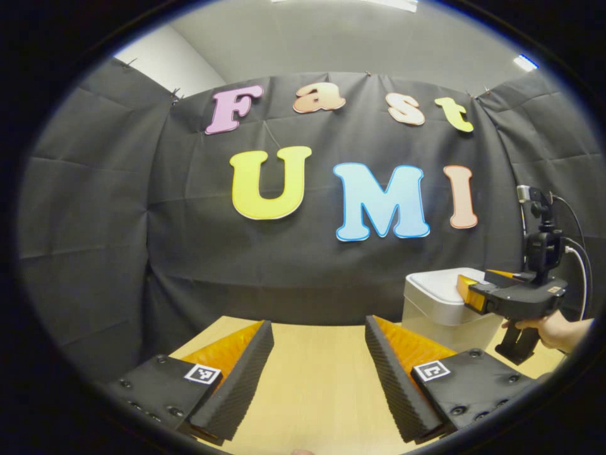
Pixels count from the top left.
Q: From where this photo was taken, how far away is point (336, 282), in centimeters? A rough figure will do.
A: roughly 69 cm
Q: how far away is point (455, 205) from the camera in this shot
Use centimeters. A rough figure will do.
A: roughly 59 cm
Q: What's the length of the vector from point (455, 205) to point (461, 221), in centimeters? A rough figure will do.
A: roughly 7 cm
Q: What's the distance to point (189, 280) from the camera position, in centimeters? A rough figure will do.
A: roughly 77 cm
Q: please estimate depth for point (461, 221)
Use centimeters. A rough figure will do.
A: roughly 58 cm
Q: Point (264, 160) and point (189, 280): distance, in centimeters? A rough figure will do.
A: roughly 67 cm
